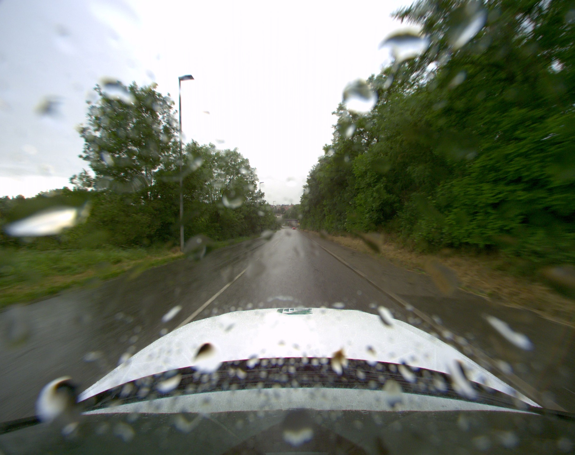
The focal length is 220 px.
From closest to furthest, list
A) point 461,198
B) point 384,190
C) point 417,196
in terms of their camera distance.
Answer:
point 461,198 → point 417,196 → point 384,190

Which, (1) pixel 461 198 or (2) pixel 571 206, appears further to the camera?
(1) pixel 461 198

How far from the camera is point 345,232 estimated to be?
71.1ft

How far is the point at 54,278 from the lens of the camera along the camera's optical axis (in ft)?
19.7

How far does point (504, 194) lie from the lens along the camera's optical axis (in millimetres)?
5401

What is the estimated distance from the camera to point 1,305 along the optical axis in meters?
4.26

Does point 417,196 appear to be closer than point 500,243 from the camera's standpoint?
No

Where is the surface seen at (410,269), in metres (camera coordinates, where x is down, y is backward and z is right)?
(1.53, -7.72, 4.25)

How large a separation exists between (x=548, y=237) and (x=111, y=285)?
10.8 meters

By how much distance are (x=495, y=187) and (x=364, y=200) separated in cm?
932

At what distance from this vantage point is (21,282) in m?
5.38

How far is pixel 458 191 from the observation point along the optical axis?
640 cm

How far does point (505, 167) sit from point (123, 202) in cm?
1503

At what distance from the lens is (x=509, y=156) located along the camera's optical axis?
505 centimetres

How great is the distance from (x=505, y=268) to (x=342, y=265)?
15.1 ft

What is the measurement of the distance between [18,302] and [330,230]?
2790 centimetres

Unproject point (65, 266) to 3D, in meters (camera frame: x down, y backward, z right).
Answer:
(1.24, -6.61, -6.93)

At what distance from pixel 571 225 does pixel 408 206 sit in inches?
204

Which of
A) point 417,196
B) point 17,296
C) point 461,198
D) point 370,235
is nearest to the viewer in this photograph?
point 17,296

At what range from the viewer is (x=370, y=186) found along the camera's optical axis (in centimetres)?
1386

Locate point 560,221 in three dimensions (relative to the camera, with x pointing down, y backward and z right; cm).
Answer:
(-10, -498, 622)

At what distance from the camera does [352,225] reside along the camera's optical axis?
18366mm

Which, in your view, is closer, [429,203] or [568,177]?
[568,177]
